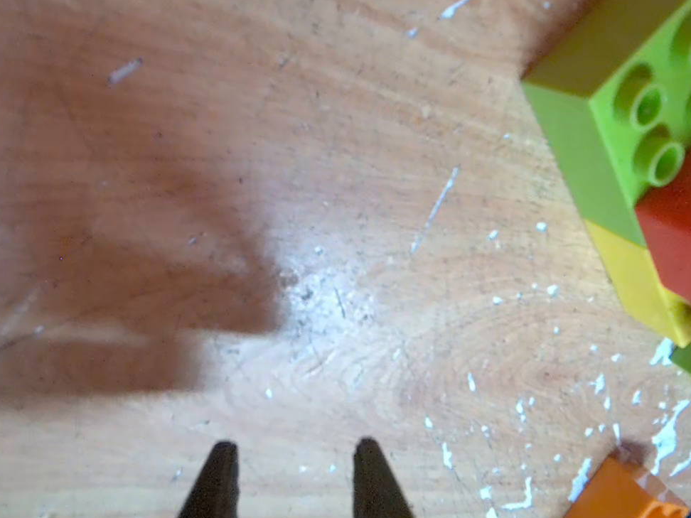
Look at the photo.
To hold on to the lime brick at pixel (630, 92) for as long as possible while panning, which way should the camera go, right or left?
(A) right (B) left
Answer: (A) right
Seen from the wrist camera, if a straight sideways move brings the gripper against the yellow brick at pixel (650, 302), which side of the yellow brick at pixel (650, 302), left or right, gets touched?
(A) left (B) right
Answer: (A) left
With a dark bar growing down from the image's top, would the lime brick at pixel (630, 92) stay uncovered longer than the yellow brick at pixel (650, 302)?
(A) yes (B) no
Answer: (B) no
